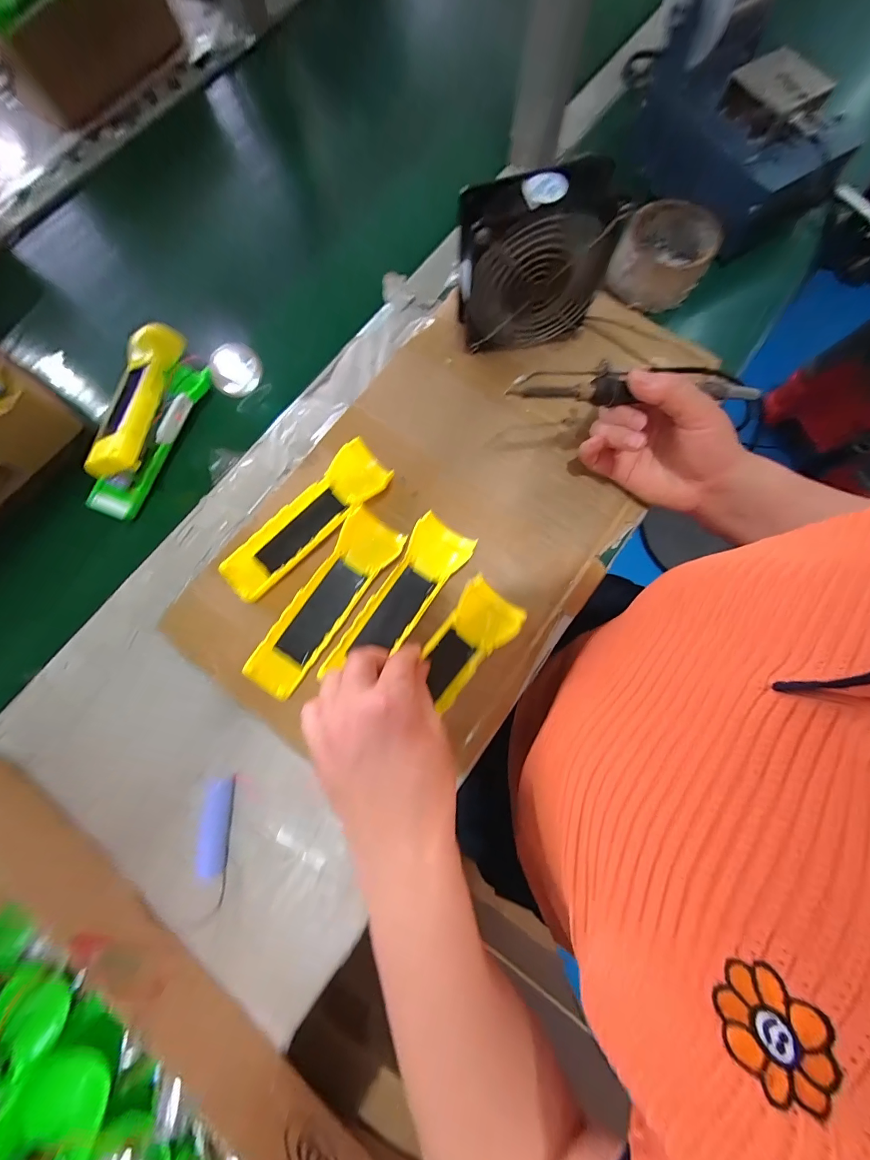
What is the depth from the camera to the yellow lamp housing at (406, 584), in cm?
33.7
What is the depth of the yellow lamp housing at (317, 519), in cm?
35.4
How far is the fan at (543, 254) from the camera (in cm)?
35.4
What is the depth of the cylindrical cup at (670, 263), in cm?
40.5
